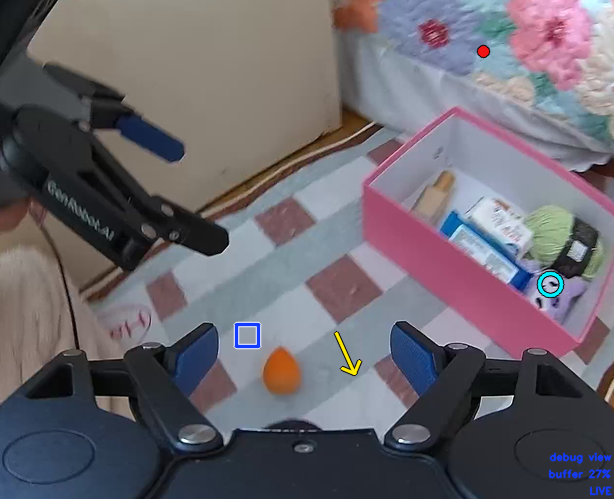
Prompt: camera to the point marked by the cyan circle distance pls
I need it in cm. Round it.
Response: 35 cm

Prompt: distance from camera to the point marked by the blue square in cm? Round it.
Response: 41 cm

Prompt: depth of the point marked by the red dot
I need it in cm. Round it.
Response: 42 cm

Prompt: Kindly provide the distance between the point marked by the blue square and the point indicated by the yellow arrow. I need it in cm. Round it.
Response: 13 cm

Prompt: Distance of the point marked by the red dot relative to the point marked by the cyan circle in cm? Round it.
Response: 33 cm

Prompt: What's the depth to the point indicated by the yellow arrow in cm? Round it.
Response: 37 cm

